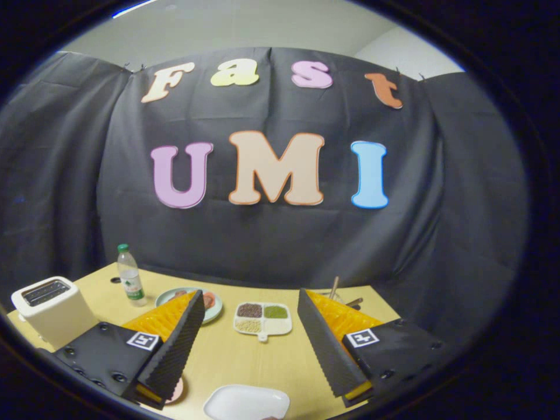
Estimate the camera's range to the pale green plate seen at (212, 300). Report lengths in cm. Answer in JSON.
=> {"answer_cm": 51}
Estimate the camera's range to the wooden table seen at (232, 356). Report lengths in cm. Answer in JSON.
=> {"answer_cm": 30}
Estimate the camera's range to the white divided dish seen at (262, 319). Report lengths in cm. Answer in JSON.
=> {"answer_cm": 45}
Estimate the camera's range to the surface at (183, 181). Report lengths in cm. Answer in JSON.
=> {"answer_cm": 65}
Estimate the camera's range to the surface at (223, 335). Report lengths in cm. Answer in JSON.
=> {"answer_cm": 38}
